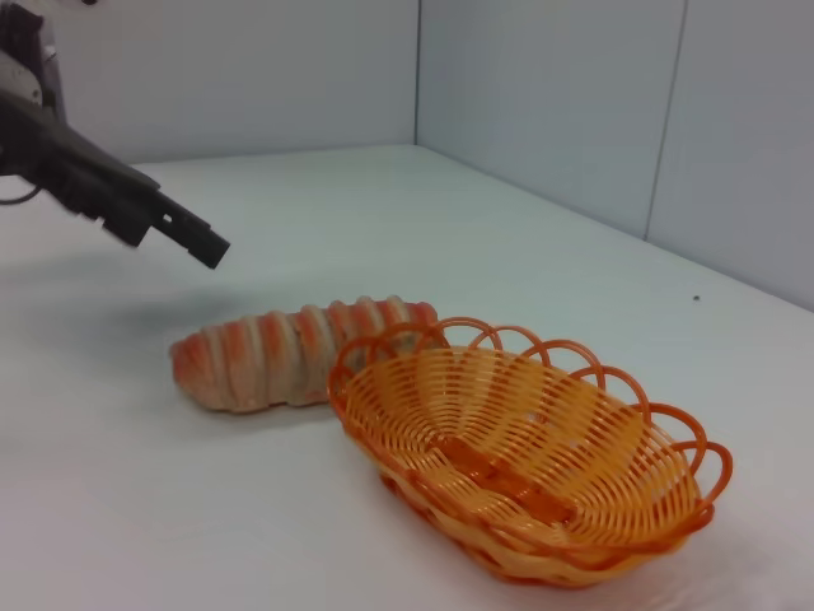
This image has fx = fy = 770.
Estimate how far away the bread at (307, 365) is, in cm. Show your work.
Actual size ≈ 4.9 cm
Edge pixels: (298, 311), (314, 403)
Size in the image = √((314 - 298)² + (403 - 311)²) = 93 px
Distance from the camera = focal length · actual size / size in the image = 770 · 4.9 / 93 = 40.6 cm
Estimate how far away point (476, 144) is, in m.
0.848
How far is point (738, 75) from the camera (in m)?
0.542
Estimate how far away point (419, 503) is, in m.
0.281
